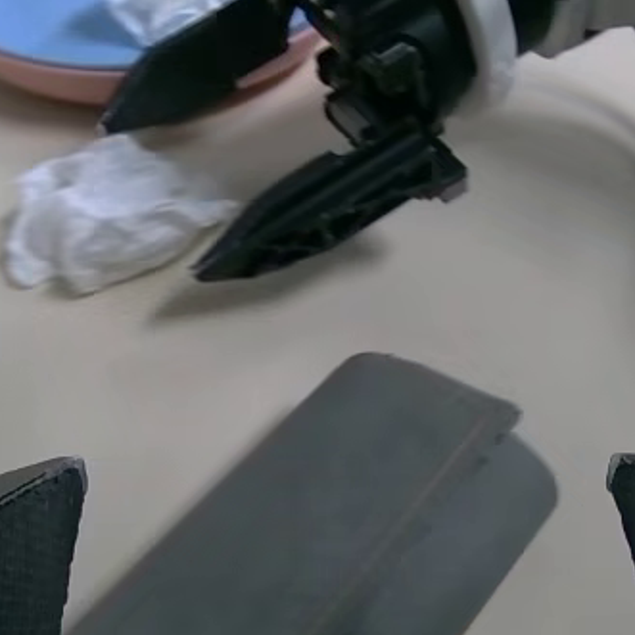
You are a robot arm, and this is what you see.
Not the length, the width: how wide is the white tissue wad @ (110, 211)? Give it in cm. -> 4.4 centimetres
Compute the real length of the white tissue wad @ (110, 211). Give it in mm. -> 68 millimetres
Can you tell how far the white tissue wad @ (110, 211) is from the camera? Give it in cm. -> 24.2 centimetres
